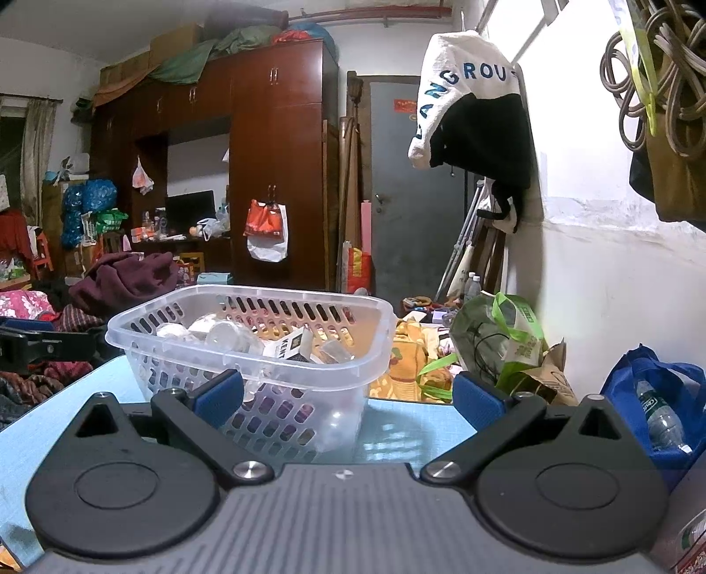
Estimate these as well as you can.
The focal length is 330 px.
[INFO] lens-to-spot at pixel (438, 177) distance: 8.2 feet.
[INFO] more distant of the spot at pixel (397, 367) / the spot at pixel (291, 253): The spot at pixel (291, 253).
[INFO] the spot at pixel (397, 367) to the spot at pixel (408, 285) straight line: 6.3 feet.
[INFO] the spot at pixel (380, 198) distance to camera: 8.6 feet.
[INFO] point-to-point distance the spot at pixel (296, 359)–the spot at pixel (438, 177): 8.4 feet.
